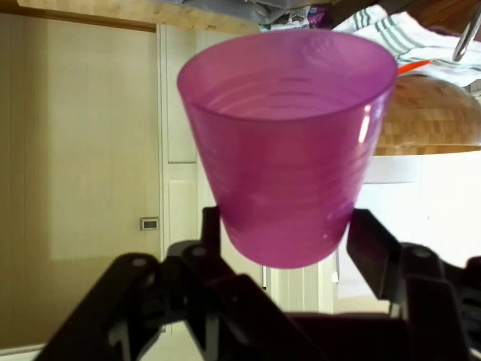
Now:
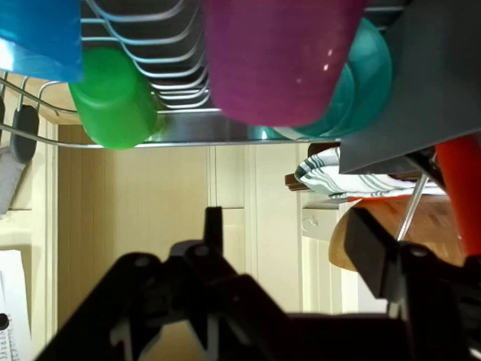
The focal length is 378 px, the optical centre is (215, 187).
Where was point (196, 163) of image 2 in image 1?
[140, 125]
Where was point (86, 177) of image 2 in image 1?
[17, 135]
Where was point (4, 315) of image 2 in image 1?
out of view
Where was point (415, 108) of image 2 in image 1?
out of view
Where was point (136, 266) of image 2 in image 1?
on the gripper
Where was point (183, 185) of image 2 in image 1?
[126, 148]
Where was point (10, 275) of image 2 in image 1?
out of view
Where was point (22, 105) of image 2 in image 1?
out of view
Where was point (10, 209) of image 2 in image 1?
out of view
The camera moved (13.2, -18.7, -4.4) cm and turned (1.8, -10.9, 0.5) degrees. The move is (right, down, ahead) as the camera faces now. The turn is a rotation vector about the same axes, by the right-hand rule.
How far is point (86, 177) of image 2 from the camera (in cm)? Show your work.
Match in image 1: (17, 135)
Lens distortion: small
Without the rotation = (17, 135) rotated by (-1.8, 10.9, -0.5) degrees = (101, 152)
Disparity in y = 152 - 177 = -25 px
Pixels from centre = 152 - 187 = -35 px
Depth = (focal length * move down - pixels from centre * move ahead) / disparity = (378 * (-18.7) - (-35) * (-4.4)) / (-25) = (-7068.6 - 154) / (-25) = -7222.6 / (-25) = 288.9 cm
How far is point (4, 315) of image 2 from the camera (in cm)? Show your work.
Match in image 1: out of view, so can't triangulate
Depth: about 80.0 cm
